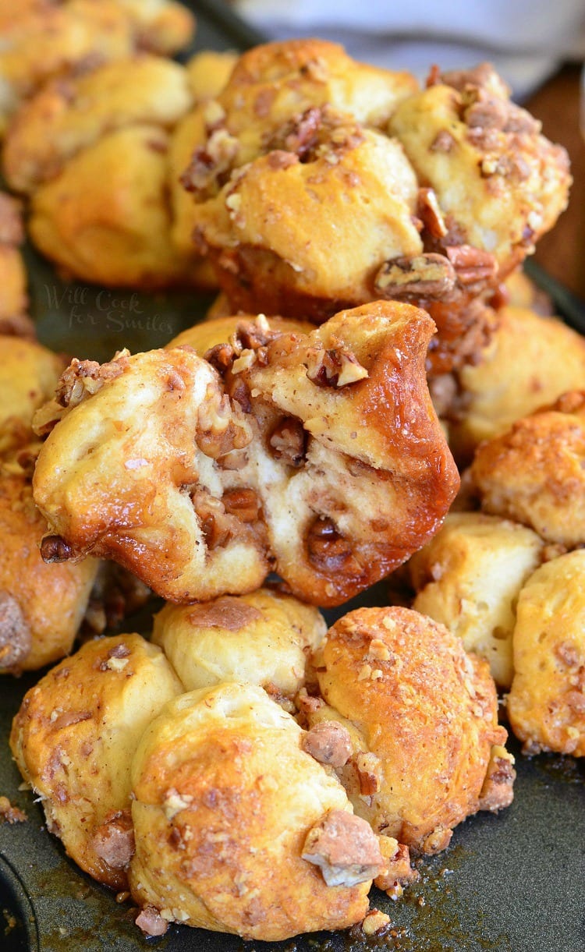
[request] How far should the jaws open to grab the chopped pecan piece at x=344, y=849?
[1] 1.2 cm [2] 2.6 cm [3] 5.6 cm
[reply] [1] 1.2 cm
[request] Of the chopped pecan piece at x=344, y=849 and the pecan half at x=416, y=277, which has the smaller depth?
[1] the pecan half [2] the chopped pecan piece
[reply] [2] the chopped pecan piece
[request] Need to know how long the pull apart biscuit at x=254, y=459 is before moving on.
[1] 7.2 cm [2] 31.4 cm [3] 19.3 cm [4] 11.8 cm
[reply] [1] 7.2 cm
